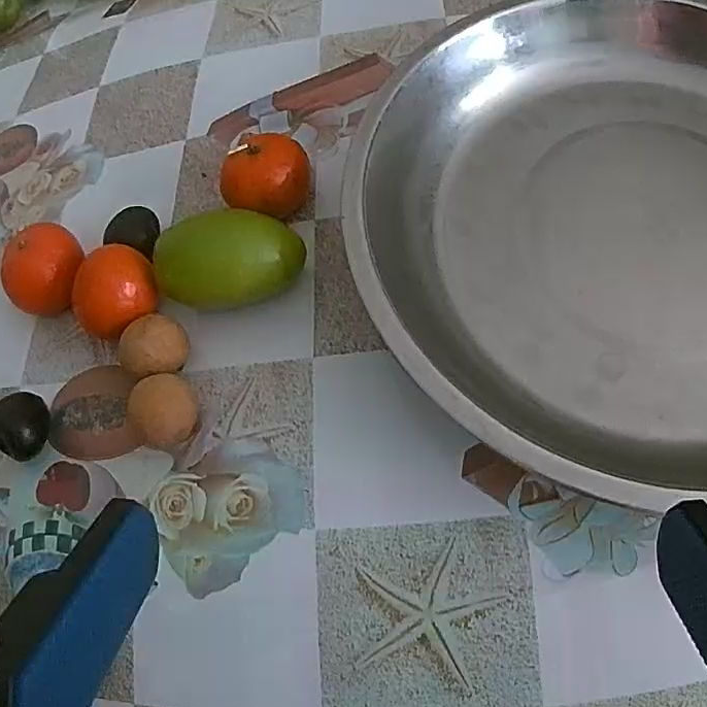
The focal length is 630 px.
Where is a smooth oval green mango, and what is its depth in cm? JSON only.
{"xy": [213, 260], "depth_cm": 21.8}
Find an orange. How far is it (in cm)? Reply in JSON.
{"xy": [42, 260], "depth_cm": 23.2}
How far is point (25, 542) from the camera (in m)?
0.205
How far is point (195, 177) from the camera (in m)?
0.278
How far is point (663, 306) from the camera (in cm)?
21.8
